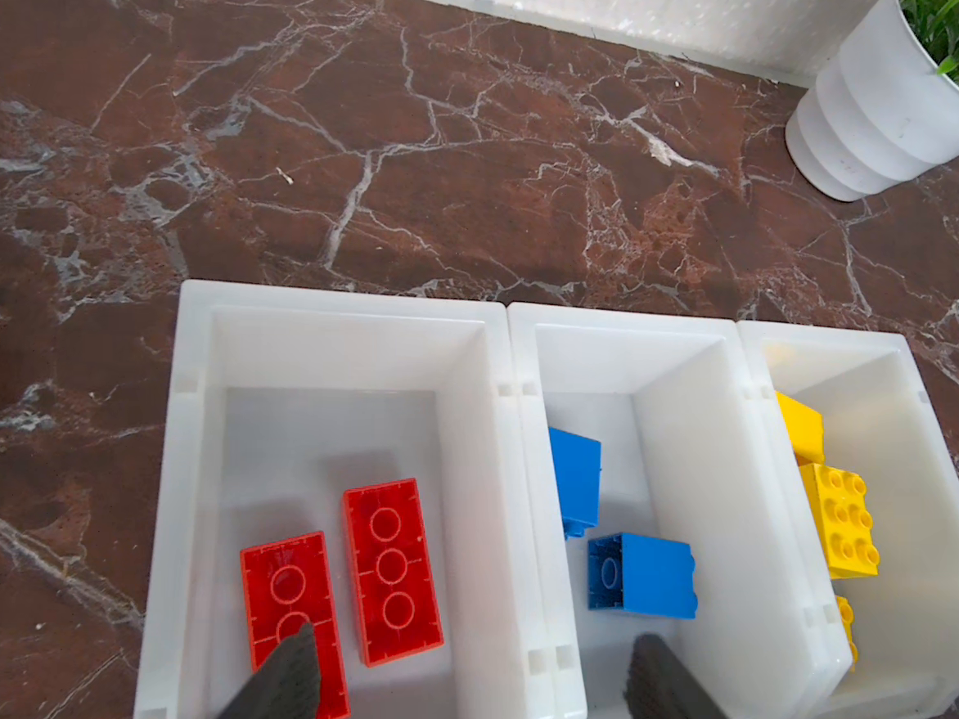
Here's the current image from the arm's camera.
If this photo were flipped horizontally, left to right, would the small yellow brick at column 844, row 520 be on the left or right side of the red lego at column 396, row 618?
left
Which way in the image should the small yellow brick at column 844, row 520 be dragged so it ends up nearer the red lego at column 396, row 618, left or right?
left
